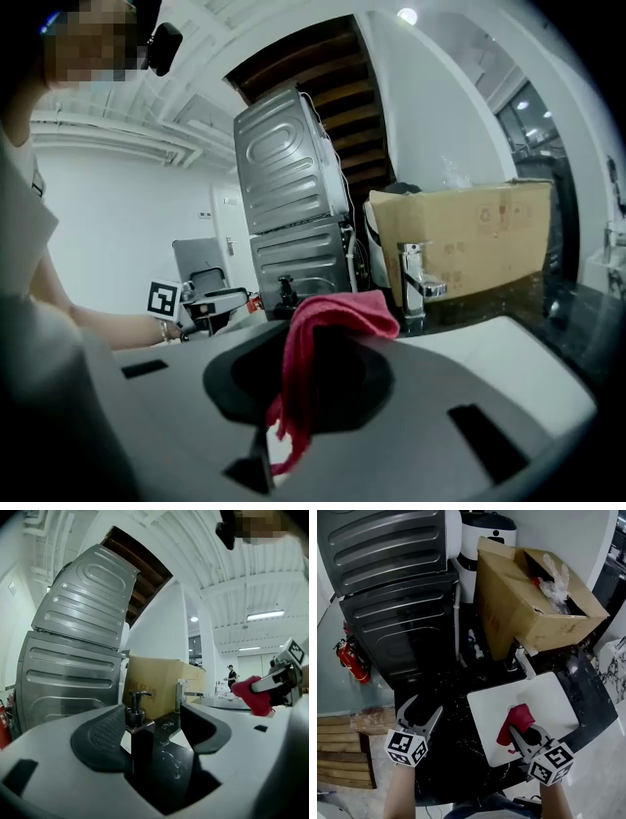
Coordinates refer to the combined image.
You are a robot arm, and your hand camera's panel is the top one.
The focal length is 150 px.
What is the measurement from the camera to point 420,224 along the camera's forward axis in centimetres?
28.8

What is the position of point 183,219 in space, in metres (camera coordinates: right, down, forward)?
(-1.646, -0.410, 1.649)

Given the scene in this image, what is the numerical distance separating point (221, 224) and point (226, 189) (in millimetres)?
681

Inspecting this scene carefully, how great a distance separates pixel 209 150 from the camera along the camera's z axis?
5.377 feet

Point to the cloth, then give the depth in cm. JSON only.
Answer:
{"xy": [300, 354], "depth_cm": 8.6}

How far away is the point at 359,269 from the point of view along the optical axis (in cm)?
73.2

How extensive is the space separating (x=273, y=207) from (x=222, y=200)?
2119mm

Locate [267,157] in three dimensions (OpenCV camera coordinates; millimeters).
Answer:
(-196, -486, 687)

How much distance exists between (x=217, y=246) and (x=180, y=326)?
2.034 meters

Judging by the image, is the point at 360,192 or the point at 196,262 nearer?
the point at 196,262

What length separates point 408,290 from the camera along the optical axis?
0.902 ft

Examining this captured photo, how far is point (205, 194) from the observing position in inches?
78.94

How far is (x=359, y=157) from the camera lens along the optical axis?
5.538 ft

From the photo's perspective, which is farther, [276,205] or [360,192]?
[360,192]

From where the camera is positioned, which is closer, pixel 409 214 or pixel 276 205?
pixel 409 214

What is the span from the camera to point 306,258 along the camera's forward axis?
2.243 ft

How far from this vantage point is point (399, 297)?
0.453m

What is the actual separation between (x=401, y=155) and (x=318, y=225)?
162.1 centimetres
